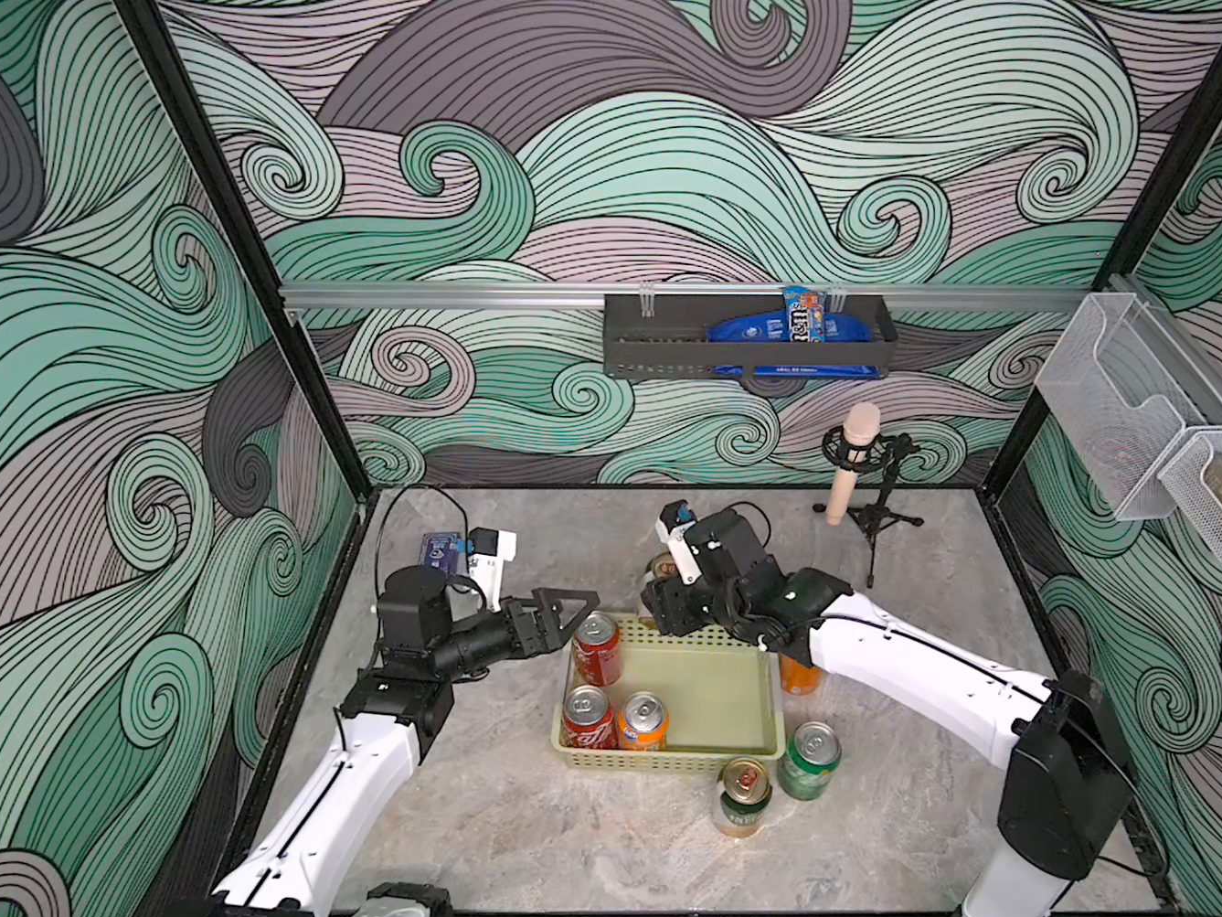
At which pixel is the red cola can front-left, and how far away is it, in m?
(589, 709), 0.830 m
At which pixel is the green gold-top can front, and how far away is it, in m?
(746, 784), 0.771 m
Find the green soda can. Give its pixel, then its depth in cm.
(809, 769), 79.7 cm
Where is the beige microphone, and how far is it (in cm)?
(864, 421), 91.7 cm
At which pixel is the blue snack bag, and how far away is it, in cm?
(844, 327), 93.9 cm
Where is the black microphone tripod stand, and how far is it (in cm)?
(876, 463), 94.9 cm
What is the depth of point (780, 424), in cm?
118.4
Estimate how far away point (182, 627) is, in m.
0.801
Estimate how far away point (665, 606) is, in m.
0.744
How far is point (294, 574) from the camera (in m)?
1.052
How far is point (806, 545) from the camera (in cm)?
116.1
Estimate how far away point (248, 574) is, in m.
0.934
